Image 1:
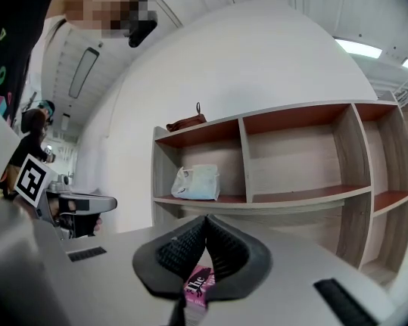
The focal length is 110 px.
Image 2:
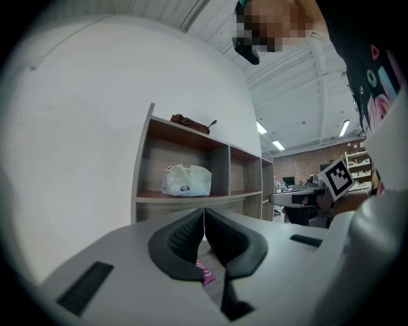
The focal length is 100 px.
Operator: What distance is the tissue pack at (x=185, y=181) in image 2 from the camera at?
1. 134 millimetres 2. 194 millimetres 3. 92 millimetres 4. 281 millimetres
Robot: 4.
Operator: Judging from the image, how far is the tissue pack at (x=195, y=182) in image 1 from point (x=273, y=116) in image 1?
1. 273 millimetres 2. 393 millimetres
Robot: 1.
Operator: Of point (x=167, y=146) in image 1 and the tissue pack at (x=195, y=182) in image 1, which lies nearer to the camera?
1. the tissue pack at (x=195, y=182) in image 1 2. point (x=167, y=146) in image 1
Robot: 1.
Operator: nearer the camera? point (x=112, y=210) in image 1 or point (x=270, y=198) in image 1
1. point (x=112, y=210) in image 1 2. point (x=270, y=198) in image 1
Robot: 2.
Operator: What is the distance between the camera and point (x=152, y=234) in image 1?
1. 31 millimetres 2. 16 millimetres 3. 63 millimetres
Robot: 3.
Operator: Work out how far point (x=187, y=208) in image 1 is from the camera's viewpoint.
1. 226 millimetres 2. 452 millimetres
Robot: 2.
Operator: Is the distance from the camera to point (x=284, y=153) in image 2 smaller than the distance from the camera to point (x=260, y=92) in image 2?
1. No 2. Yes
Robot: 1.
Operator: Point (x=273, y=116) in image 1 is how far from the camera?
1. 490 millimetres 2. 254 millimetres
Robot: 2.
